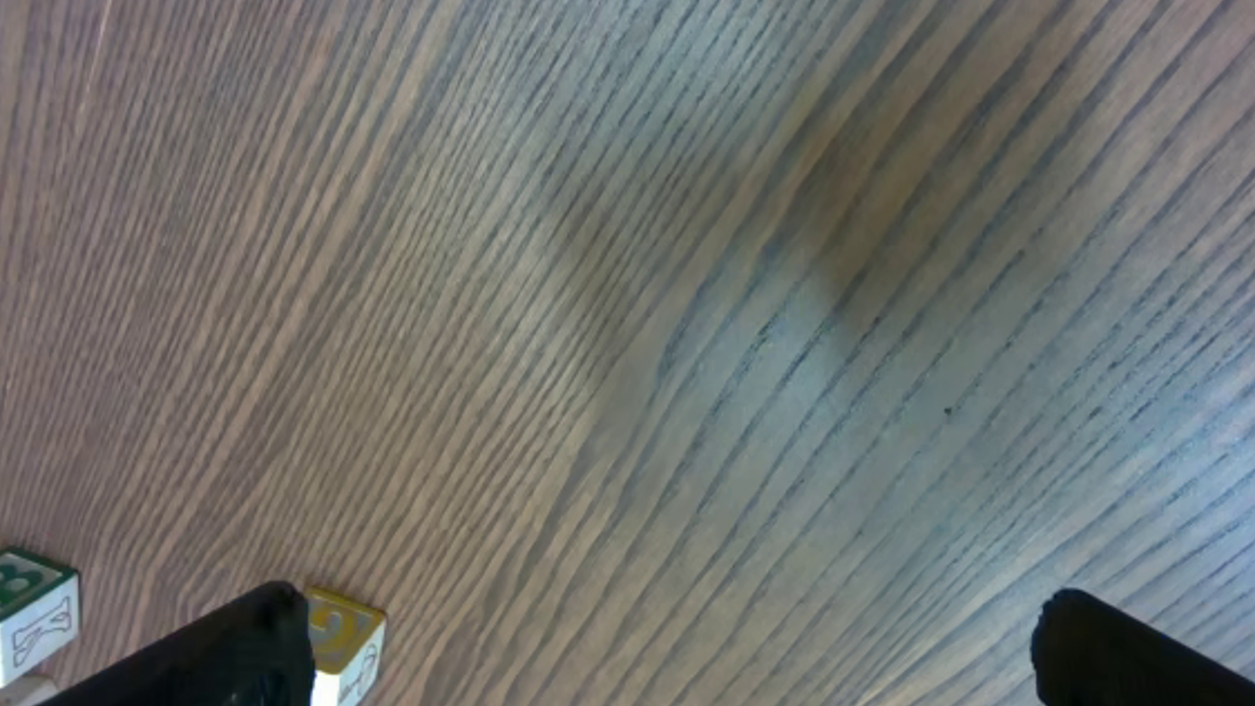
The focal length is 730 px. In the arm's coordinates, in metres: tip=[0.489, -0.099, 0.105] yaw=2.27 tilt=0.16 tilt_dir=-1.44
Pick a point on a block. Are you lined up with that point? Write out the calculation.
Block: at (30, 584)
Spot straight below the gripper: (745, 352)
Error right in the picture ≈ -0.253 m
Error up in the picture ≈ -0.098 m
Picture right, in the arm's axes = (cos(yaw), sin(yaw)) = (cos(2.27), sin(2.27)) = (-0.644, 0.765)
Picture up, in the arm's axes = (-sin(yaw), cos(yaw)) = (-0.765, -0.644)
Move = error right × picture right + error up × picture up = -0.253 × (-0.644, 0.765) + (-0.098) × (-0.765, -0.644) = (0.238, -0.130) m
Goal = tip + move = (0.489, -0.099) + (0.238, -0.130) = (0.727, -0.229) m
Distance to move = √(0.238² + (-0.130)²) = 0.271 m
Lined up (within 0.02 m)? 0.271 ≥ 0.02, so no
